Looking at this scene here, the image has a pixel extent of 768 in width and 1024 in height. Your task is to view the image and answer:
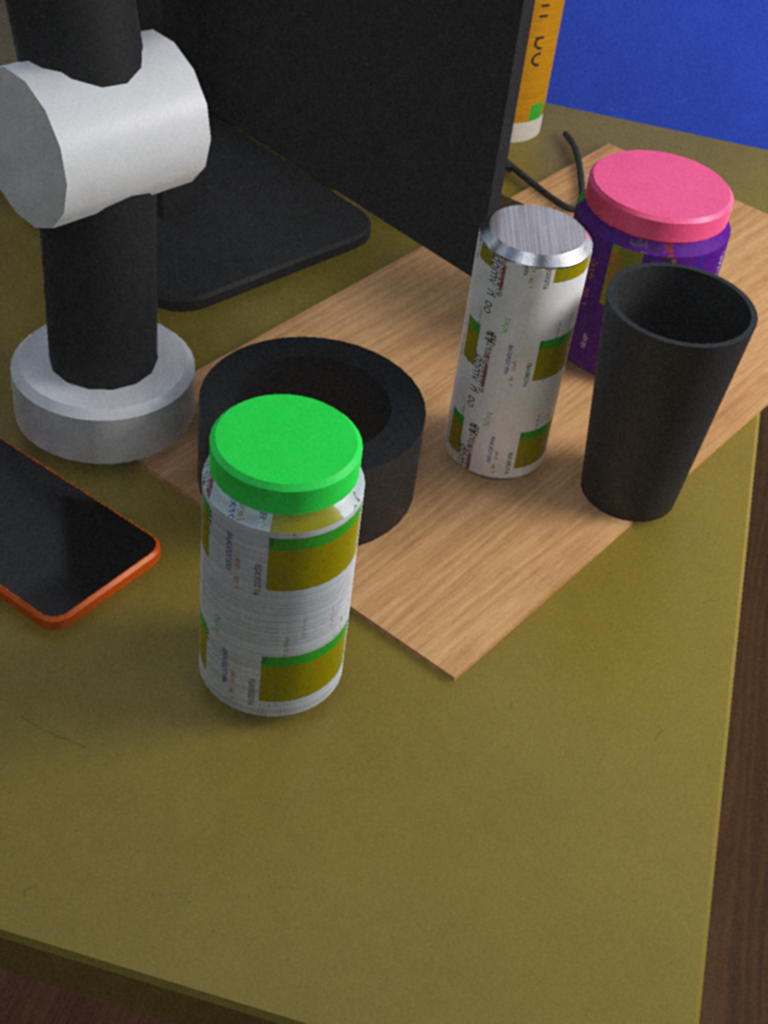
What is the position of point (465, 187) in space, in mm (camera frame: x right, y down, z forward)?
(41, -161, 686)

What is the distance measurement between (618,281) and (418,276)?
0.22m

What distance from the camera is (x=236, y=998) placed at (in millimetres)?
488

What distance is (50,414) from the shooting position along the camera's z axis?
0.67m

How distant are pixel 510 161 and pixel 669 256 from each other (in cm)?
27.2

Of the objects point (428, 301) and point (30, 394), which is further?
point (428, 301)

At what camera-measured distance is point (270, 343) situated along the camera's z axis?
2.290 ft

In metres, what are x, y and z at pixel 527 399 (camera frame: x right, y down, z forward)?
(0.070, -0.055, 0.673)

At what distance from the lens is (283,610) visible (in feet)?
1.75

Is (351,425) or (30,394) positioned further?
(30,394)

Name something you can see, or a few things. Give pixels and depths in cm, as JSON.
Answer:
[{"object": "cup", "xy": [659, 383], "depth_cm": 63.2}, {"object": "can", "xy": [515, 339], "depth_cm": 64.9}]

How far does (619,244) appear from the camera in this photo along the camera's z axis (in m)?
0.73

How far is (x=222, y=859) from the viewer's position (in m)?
0.53

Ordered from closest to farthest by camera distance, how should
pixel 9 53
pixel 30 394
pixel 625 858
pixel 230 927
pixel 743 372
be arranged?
1. pixel 230 927
2. pixel 625 858
3. pixel 30 394
4. pixel 743 372
5. pixel 9 53

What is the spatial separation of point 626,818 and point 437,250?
31.3 centimetres

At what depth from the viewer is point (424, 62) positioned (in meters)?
0.67

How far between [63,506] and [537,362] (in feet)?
0.77

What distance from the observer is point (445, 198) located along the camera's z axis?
2.297ft
